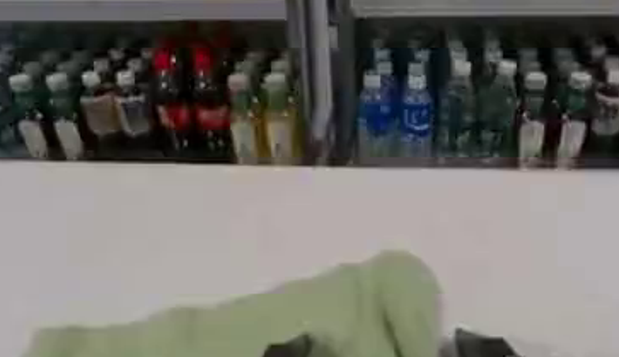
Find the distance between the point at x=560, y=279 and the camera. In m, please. 0.246 m.
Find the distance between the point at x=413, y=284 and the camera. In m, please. 0.245 m.
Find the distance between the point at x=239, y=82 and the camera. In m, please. 1.100 m.
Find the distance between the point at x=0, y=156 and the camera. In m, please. 1.235 m.
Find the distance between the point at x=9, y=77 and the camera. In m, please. 1.178 m.
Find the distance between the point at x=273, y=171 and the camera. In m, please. 0.347 m.
